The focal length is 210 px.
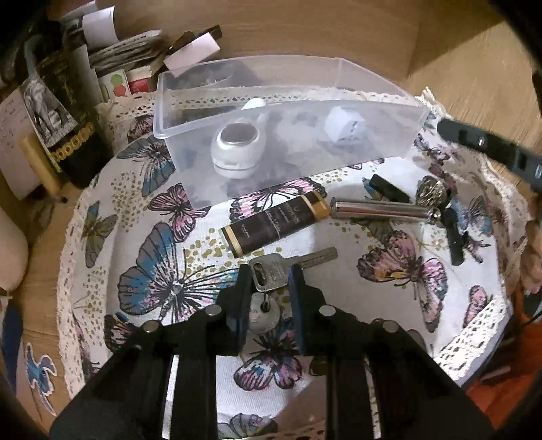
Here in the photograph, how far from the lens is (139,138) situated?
194mm

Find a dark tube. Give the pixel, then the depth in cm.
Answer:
[276,224], 13.9 cm

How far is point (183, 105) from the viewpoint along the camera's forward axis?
0.214m

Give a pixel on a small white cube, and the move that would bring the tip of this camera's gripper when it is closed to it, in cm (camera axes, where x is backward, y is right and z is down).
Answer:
[342,126], offset (-1.0, 5.4, -10.5)

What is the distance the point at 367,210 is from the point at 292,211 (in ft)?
0.201

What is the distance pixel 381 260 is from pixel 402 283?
0.082ft

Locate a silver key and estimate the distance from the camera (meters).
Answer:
(274, 271), 0.126 meters

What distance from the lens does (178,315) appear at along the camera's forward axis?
108mm

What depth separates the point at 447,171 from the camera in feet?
0.705

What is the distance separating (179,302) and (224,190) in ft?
0.273

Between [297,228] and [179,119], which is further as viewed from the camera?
[179,119]

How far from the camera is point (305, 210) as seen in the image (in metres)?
0.146

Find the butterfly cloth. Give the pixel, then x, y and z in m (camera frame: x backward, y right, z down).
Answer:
(399, 305), at (-0.116, 0.089, 0.060)

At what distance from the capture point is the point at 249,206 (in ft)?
0.507

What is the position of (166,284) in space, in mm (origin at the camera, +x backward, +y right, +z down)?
(-118, -68, 43)

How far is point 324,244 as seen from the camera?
0.143 meters

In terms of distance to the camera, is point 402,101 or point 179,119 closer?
point 402,101

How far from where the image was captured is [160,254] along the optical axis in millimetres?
128

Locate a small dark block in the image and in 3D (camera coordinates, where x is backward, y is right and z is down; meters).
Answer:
(386, 191), at (-0.173, 0.108, -0.026)

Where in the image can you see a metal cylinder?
(379, 210)

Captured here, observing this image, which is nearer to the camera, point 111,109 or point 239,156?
point 239,156

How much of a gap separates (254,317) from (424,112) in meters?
0.249

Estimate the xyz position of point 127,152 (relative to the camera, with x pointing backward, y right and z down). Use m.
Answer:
(-0.181, -0.158, -0.072)
